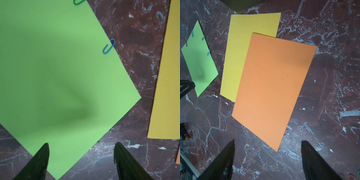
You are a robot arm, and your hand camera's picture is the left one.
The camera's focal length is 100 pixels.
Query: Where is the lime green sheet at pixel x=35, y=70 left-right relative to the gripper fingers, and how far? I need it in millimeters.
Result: 51 millimeters left.
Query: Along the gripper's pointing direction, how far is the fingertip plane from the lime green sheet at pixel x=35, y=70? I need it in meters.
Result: 0.043 meters.
